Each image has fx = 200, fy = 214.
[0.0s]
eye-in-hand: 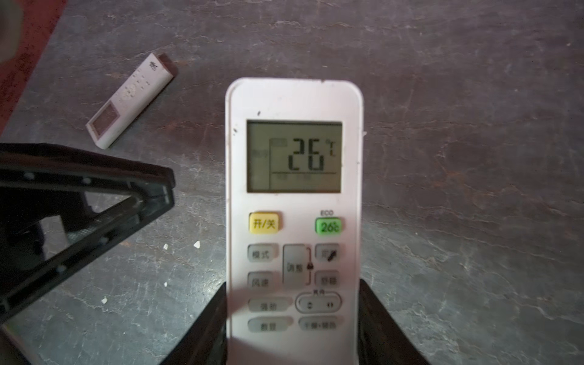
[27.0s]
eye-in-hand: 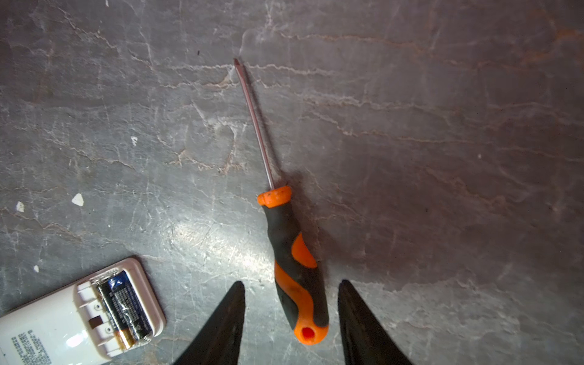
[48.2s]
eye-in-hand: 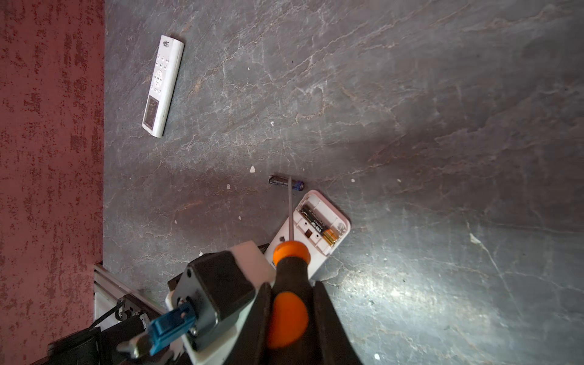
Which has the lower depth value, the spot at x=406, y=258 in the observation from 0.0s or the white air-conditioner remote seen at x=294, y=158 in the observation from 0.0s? the white air-conditioner remote seen at x=294, y=158 in the observation from 0.0s
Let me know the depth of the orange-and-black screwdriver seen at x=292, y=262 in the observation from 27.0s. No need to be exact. about 11 centimetres
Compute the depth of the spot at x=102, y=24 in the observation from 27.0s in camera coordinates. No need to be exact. about 13 centimetres
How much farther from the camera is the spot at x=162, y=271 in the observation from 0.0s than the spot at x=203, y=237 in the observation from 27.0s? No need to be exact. 13 centimetres
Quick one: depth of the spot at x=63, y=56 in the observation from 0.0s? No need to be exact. about 41 centimetres
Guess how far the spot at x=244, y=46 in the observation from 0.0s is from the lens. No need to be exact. about 30 centimetres
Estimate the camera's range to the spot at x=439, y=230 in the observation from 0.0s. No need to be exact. about 20 centimetres
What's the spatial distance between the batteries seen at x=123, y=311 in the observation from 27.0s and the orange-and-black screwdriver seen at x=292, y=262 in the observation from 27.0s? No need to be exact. about 12 centimetres
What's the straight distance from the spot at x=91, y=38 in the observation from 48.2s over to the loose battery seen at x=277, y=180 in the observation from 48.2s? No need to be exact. about 71 centimetres
